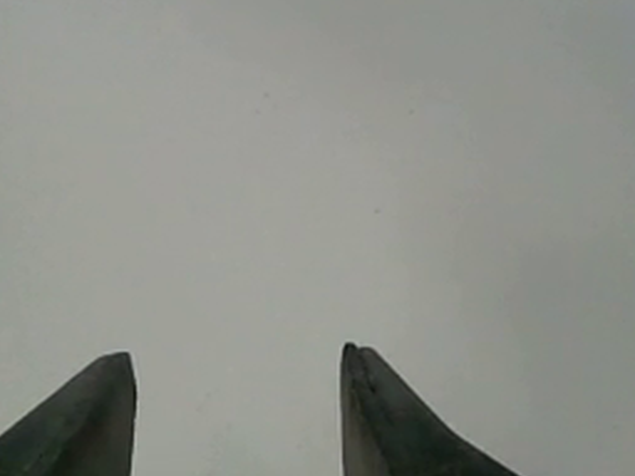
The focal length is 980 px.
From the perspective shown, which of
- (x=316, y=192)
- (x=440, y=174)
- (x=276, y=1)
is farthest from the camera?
(x=276, y=1)

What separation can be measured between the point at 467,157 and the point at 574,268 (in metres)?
0.043

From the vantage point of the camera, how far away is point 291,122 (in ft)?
0.937

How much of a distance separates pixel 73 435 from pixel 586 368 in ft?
0.448

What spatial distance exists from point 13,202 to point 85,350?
7.7 cm

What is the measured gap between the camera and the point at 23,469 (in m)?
0.095

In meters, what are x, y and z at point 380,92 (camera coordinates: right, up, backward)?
(0.017, 0.040, -0.271)

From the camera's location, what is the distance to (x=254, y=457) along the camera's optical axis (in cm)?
25.1

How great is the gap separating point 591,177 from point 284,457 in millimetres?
101

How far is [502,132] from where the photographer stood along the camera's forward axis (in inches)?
9.65

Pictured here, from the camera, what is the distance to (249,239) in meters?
0.279

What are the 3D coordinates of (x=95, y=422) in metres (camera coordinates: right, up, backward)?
(-0.026, -0.022, -0.114)

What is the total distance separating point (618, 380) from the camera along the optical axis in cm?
20.8

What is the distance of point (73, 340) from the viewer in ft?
0.997

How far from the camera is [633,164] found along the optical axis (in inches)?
8.79

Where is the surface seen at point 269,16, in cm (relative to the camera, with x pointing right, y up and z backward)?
(-1.5, 6.9, -30.7)

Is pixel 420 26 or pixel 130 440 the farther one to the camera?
pixel 420 26

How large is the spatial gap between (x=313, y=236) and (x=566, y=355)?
0.079 metres

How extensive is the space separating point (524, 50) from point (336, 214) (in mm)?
64

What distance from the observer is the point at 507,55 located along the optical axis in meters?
0.253

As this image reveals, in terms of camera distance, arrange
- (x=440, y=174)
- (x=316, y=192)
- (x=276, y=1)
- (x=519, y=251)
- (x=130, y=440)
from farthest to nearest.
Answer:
(x=276, y=1)
(x=316, y=192)
(x=440, y=174)
(x=519, y=251)
(x=130, y=440)

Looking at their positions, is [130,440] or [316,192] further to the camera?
[316,192]

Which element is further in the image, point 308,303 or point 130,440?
point 308,303
